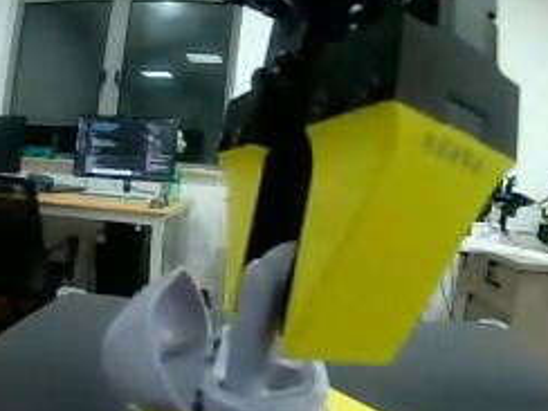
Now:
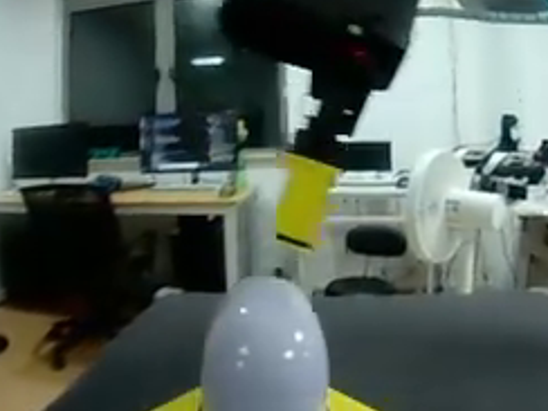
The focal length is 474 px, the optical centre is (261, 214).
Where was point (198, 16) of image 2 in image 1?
[152, 22]
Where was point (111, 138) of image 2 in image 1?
[47, 137]
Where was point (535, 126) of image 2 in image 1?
hidden
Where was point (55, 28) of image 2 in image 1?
[8, 16]
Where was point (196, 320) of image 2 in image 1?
[98, 323]
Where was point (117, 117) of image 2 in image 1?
[57, 117]
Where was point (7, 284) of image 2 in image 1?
out of view
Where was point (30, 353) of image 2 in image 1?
out of view
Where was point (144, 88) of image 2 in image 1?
[88, 90]
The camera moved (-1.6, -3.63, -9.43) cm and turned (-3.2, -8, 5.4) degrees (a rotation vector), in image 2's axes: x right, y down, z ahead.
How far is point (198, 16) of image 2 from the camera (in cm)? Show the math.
Match in image 1: (152, 22)
Lens distortion: too large to triangulate
Estimated depth ~ 306.7 cm
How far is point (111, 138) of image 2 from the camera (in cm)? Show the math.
Match in image 1: (47, 137)
Lens distortion: too large to triangulate
Estimated depth ~ 331.4 cm
